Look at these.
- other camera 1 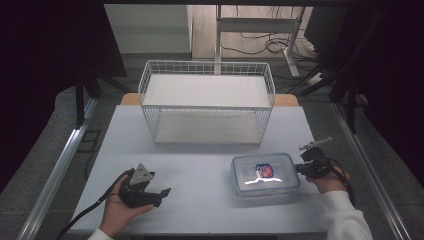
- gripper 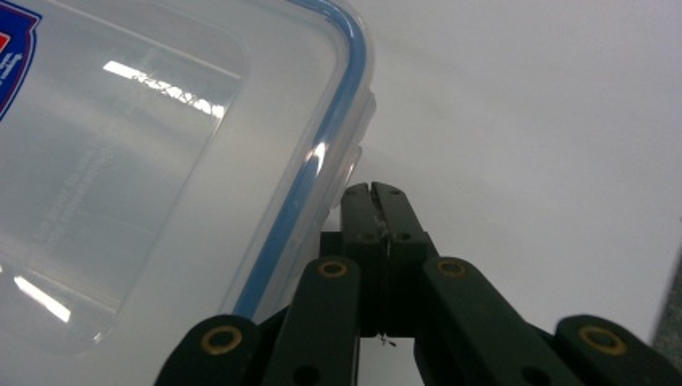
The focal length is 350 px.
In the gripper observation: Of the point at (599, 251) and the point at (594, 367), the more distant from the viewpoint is the point at (599, 251).
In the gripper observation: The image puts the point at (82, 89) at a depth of 17 cm.
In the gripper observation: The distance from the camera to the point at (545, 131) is 18 cm.
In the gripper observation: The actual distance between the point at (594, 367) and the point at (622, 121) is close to 18 cm.
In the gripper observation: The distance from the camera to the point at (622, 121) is 18 cm.
